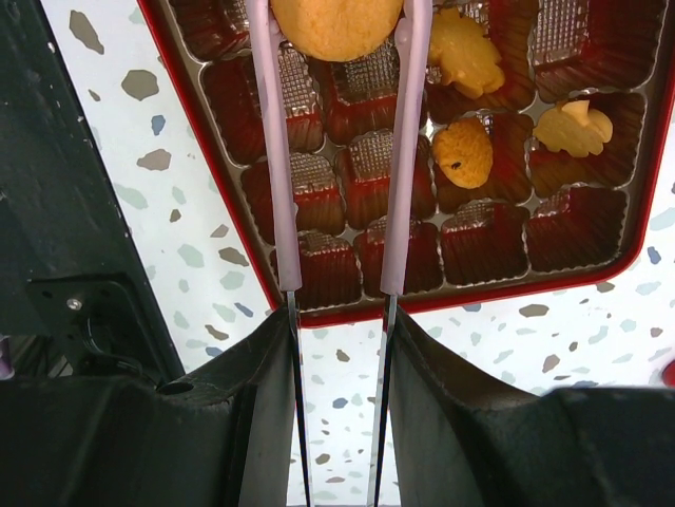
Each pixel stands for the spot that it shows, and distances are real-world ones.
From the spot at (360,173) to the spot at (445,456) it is 7.3 in.
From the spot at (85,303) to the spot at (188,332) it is 2.8 in.
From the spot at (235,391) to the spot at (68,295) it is 10.4 in.
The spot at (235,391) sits 2.8 in from the camera.
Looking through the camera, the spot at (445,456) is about 2.4 in away.
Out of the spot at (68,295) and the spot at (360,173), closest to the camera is the spot at (360,173).
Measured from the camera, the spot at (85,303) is 11.1 in away.
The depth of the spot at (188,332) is 12.2 in.
